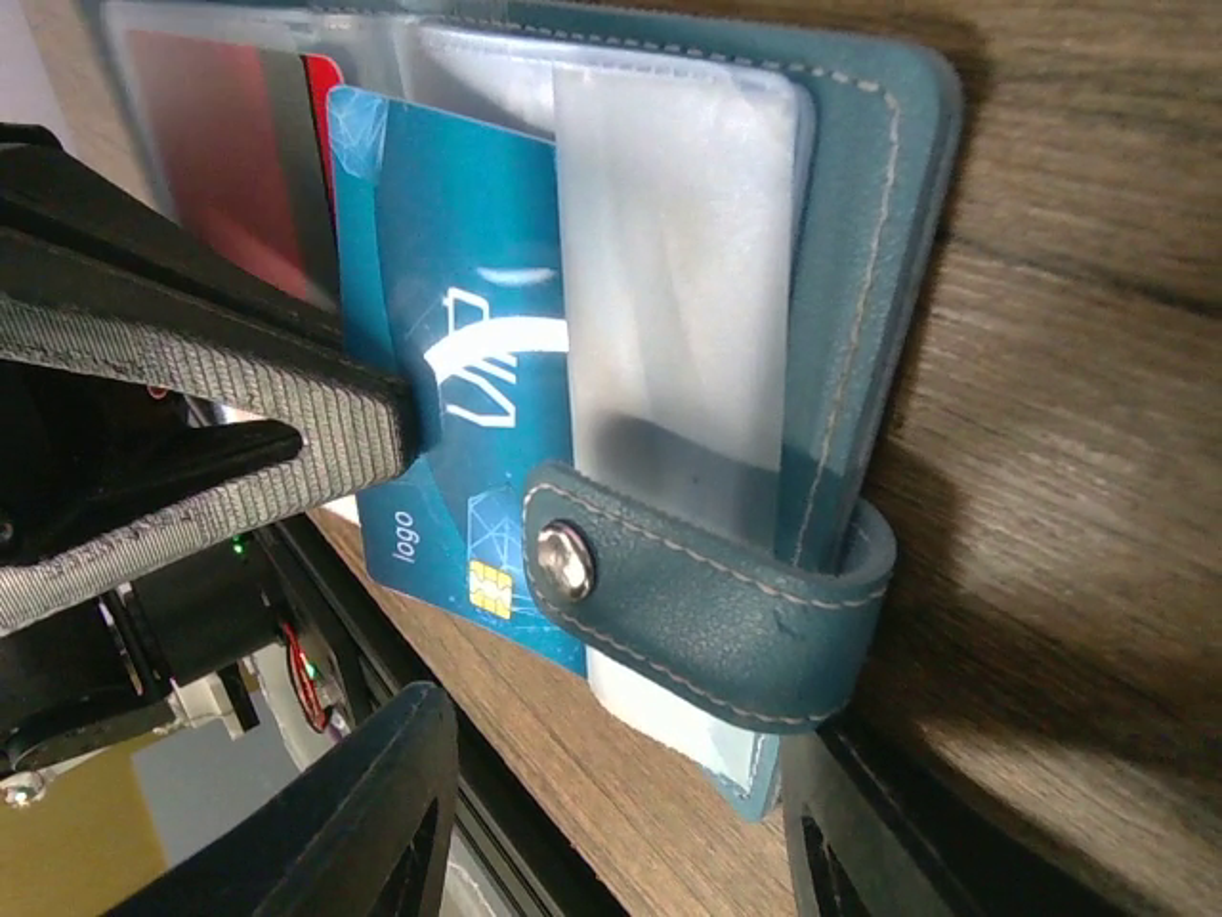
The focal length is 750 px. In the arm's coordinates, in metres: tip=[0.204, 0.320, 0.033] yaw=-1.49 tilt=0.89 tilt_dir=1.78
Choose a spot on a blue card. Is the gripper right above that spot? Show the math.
Blue card: at (447, 214)
Spot straight below the gripper: (678, 688)
Gap right in the image ~ -0.036 m
Gap up in the image ~ 0.057 m
Image right, in the arm's axes = (cos(yaw), sin(yaw)) = (cos(-1.49), sin(-1.49)) = (0.081, -0.997)
Image up, in the arm's axes = (-sin(yaw), cos(yaw)) = (0.997, 0.081)
Move = gap right * image right + gap up * image up = -0.036 * (0.081, -0.997) + 0.057 * (0.997, 0.081) = (0.054, 0.041) m
Target = tip + move = (0.204, 0.320) + (0.054, 0.041) = (0.258, 0.361) m
Distance to move = sqrt(0.054**2 + 0.041**2) = 0.068 m
Lined up (within 0.02 m)? 0.068 >= 0.02, so no
